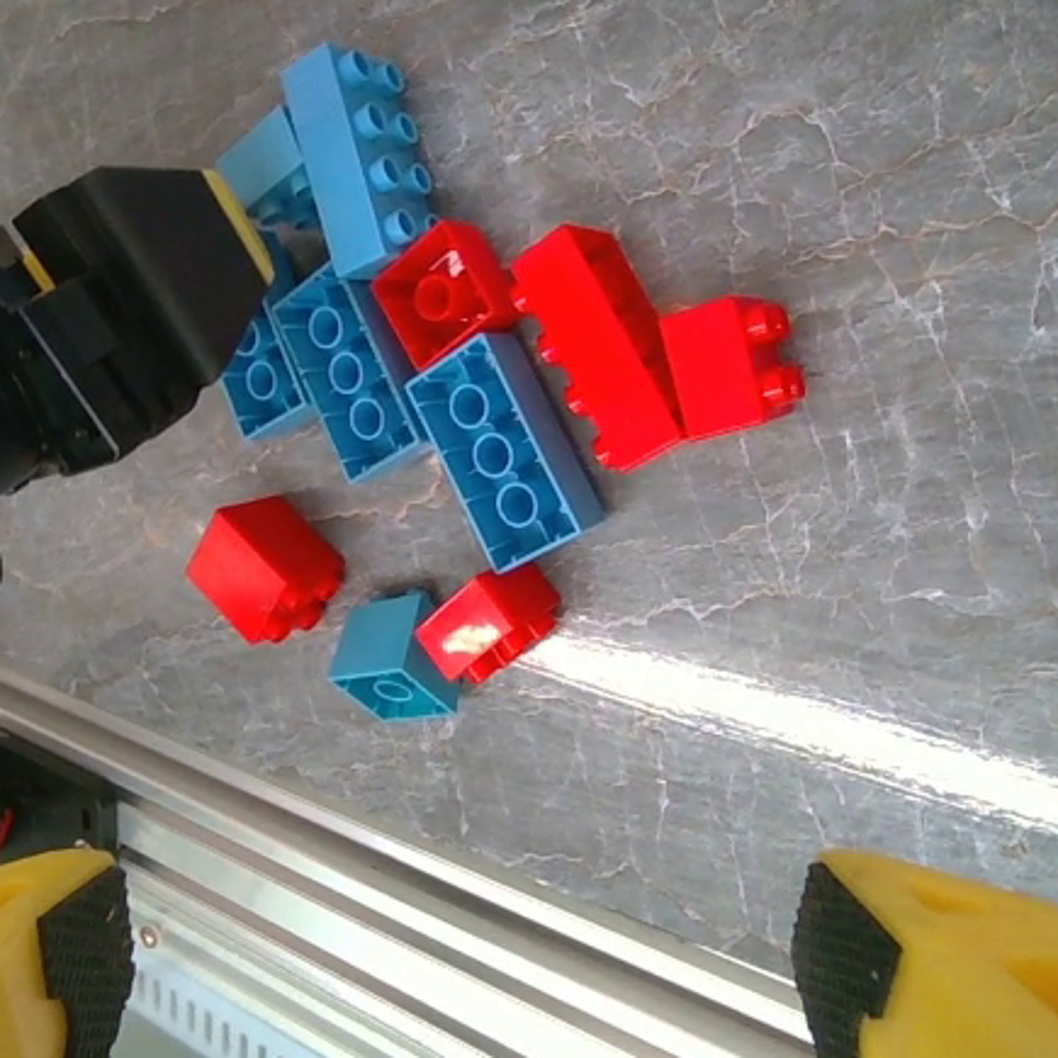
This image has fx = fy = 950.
If the gripper ignored the item closer to the image's bottom edge, which of the on-edge light blue lego at x=509, y=458 or the light blue brick at x=358, y=139 would it pick?
A. the light blue brick B. the on-edge light blue lego
Answer:
A.
Which side should I shove the light blue brick at x=358, y=139 from, left or right, so it slides out of the frame across the more distant side edge?
A. left B. right
Answer:
A.
With y pointing up, when moving the mouse from the on-edge light blue lego at x=509, y=458 to the light blue brick at x=358, y=139, is the vertical offset negative or positive?
A. positive B. negative
Answer:
A.
